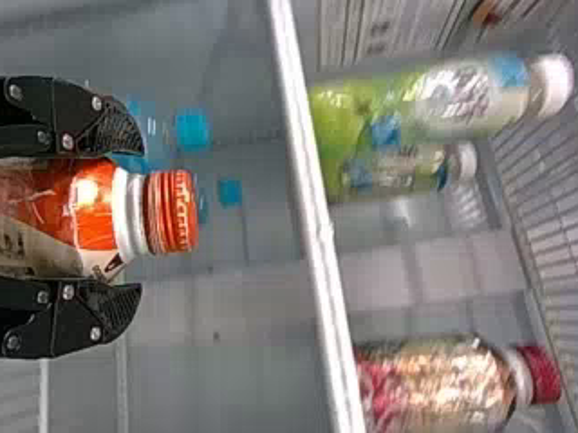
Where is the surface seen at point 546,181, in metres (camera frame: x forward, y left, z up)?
(0.527, -0.336, 0.046)

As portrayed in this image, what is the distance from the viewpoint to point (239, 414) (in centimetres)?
52.5

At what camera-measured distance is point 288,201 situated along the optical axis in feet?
1.984

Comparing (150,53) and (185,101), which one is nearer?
(150,53)

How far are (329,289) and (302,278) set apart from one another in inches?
13.57

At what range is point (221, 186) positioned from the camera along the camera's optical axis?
1.441 ft

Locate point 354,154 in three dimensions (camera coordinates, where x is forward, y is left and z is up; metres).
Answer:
(0.280, -0.046, 0.044)

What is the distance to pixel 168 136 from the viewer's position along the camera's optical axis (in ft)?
1.004

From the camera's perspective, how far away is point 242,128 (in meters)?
0.567

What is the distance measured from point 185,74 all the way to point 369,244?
33.8 cm

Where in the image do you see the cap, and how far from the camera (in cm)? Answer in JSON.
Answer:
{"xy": [174, 211], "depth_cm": 15.8}

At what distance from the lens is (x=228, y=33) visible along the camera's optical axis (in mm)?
378

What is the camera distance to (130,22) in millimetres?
344

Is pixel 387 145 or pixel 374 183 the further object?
pixel 374 183

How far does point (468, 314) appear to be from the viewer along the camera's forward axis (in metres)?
0.538

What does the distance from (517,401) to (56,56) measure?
1.557 ft

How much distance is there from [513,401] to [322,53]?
35.7cm

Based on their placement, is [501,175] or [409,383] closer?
[409,383]
